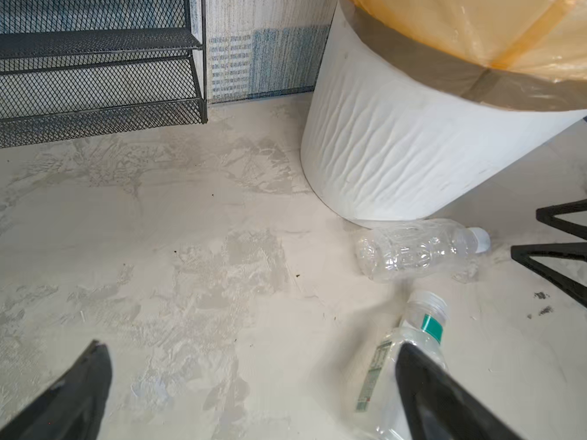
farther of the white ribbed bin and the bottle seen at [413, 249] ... The bottle.
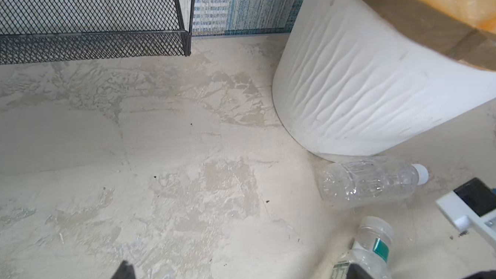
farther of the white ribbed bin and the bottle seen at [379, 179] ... The bottle.
